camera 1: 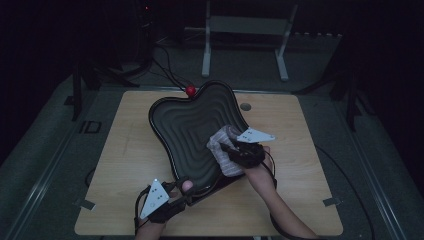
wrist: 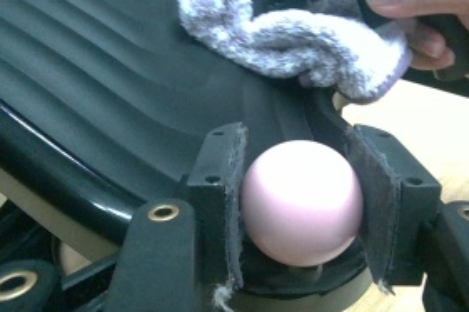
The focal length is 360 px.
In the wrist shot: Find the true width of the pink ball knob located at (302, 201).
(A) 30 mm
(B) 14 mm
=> A
